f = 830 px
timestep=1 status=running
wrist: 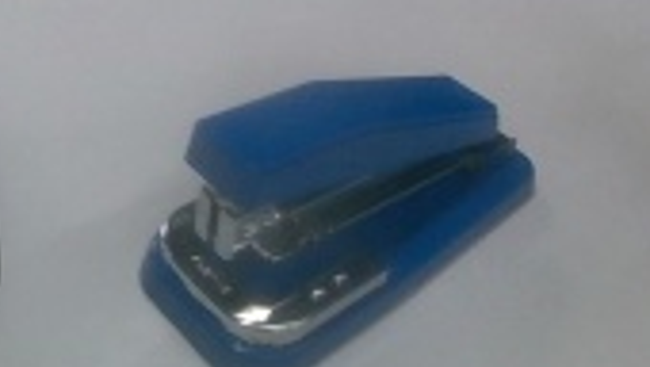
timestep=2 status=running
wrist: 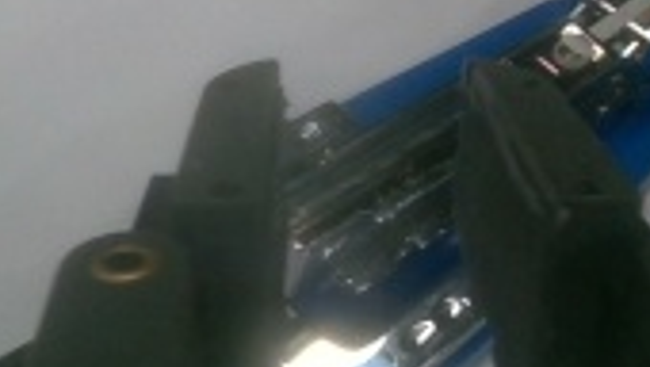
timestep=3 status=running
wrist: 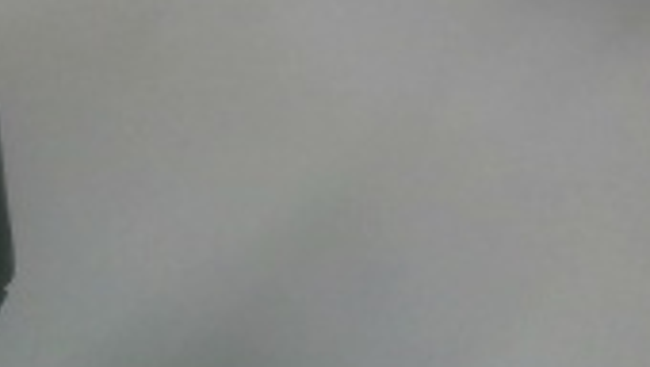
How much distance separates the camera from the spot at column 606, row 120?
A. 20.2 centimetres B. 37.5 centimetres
A.
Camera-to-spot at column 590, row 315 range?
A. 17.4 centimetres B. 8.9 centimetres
A.
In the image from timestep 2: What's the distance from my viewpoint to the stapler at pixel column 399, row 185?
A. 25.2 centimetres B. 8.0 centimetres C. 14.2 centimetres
C.
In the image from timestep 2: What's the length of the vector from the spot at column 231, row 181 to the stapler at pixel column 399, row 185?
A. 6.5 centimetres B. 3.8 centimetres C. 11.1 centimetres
A.
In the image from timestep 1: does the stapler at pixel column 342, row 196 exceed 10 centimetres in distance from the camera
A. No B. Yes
B.
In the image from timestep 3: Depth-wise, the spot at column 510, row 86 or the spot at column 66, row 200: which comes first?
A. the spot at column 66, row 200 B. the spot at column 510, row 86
A.
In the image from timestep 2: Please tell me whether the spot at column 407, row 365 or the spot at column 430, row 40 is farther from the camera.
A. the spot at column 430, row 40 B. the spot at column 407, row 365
A.
